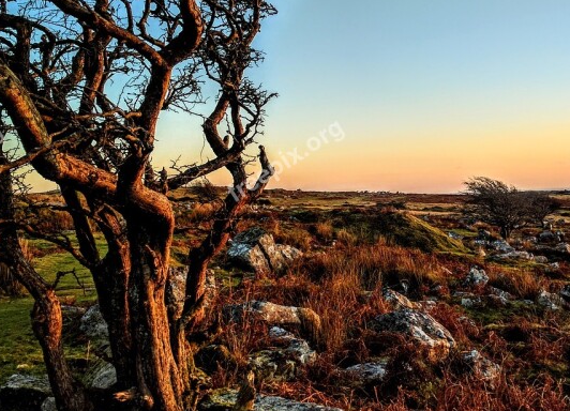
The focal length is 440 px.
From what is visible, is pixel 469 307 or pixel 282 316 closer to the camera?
pixel 282 316

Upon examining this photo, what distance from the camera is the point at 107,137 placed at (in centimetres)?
350

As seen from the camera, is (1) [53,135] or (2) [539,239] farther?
(2) [539,239]

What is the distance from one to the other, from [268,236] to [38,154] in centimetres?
1105

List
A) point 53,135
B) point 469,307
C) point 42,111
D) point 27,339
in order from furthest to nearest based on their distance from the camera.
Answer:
point 469,307
point 27,339
point 42,111
point 53,135

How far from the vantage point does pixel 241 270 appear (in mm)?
12541

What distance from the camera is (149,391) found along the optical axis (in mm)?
4054

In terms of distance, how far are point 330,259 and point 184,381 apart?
349 inches

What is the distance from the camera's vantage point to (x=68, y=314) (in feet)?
24.9

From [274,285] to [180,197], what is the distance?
19.8 feet

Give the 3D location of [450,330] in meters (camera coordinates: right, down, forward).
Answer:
(3.10, 2.33, 8.07)

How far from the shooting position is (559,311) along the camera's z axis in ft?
32.0

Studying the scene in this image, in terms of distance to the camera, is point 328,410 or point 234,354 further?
point 234,354

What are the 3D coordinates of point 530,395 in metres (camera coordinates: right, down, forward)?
(2.99, 2.31, 5.20)

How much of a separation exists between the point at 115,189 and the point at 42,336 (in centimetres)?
145

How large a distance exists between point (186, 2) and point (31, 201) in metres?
2.11

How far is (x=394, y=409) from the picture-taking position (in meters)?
4.66

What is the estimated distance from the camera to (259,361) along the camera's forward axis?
582cm

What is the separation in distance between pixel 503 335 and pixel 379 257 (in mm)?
5593

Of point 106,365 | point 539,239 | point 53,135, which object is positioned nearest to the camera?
point 53,135

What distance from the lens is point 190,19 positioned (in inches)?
142

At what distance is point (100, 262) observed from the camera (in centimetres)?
433

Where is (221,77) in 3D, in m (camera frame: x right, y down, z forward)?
(-0.72, -1.46, 5.08)
